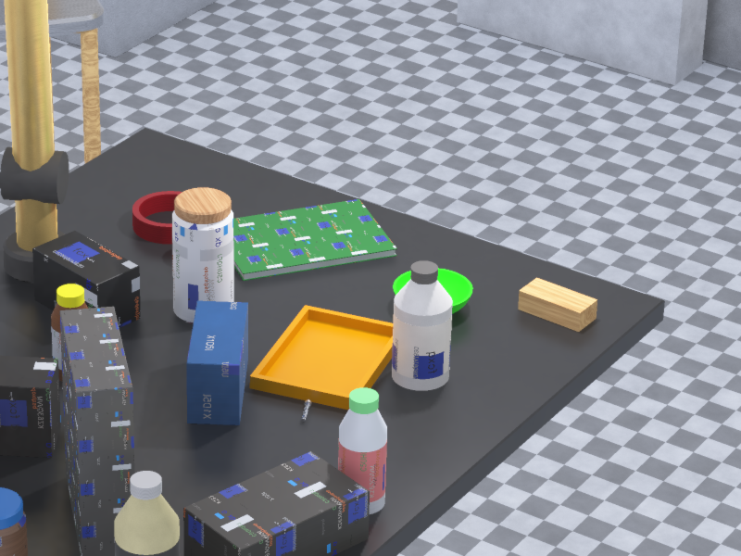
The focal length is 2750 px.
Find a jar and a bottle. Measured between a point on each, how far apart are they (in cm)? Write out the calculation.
Jar: at (202, 249), depth ≈ 311.4 cm
Bottle: at (421, 331), depth ≈ 302.2 cm
Gap in the image plane ≈ 26.3 cm
Depth gap = 311.4 − 302.2 = 9.2 cm
Distance = √(gap in the image plane² + depth gap²) = √(26.3² + 9.2²) = 27.9 cm
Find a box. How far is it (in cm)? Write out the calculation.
Pixel: (281, 513)
Edges: (194, 503), (369, 503)
Apparent size = 369 − 194 = 175 px
Actual size ≈ 17.8 cm
Distance from the camera = focal length × actual size ÷ apparent size = 2750 × 17.8 ÷ 175 = 279.7 cm
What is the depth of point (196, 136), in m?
5.114
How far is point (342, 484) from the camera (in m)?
2.790
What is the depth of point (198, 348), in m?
2.978
